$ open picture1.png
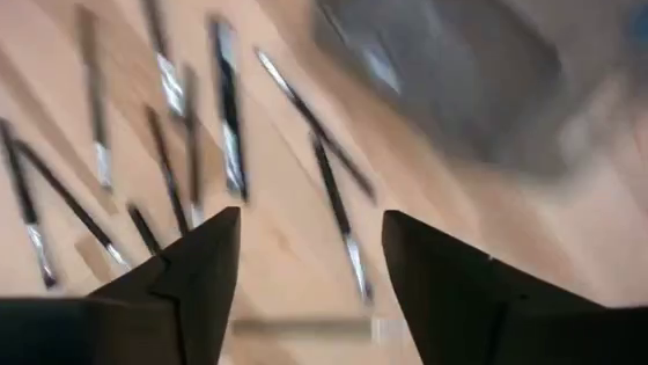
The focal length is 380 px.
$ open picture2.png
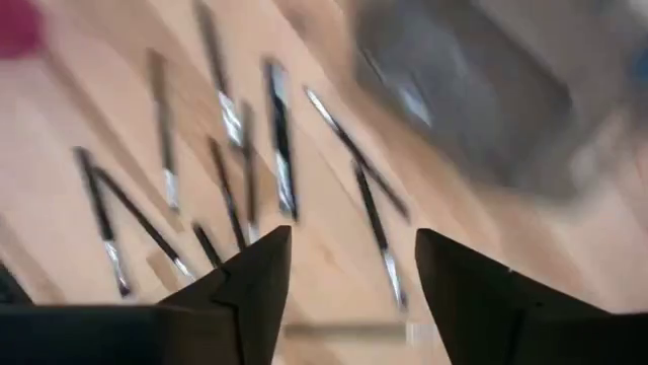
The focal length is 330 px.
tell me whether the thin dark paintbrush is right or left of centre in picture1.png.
left

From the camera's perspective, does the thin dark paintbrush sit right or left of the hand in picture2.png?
left

